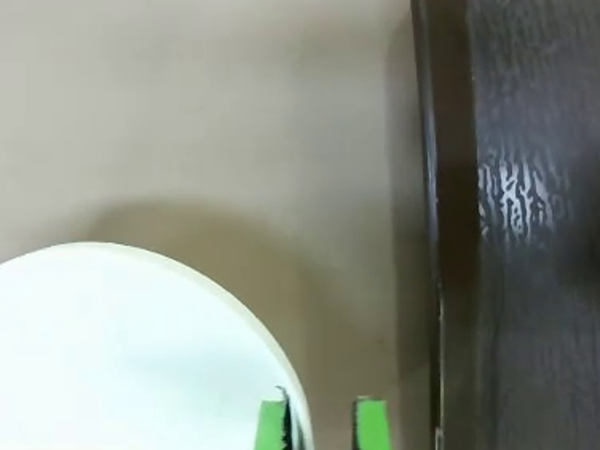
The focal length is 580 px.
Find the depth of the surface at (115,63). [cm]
17.6 centimetres from the camera.
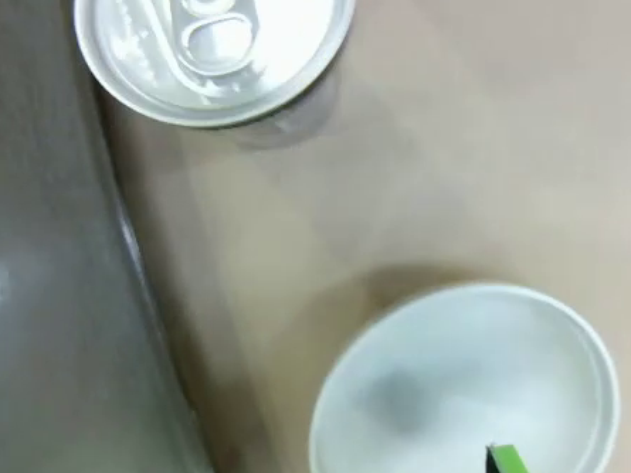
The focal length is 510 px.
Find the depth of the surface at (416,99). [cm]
19.7 centimetres from the camera.
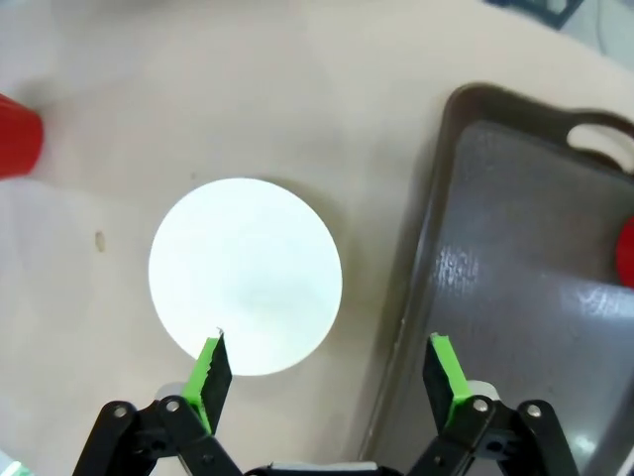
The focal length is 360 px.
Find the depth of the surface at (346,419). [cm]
25.5 centimetres from the camera.
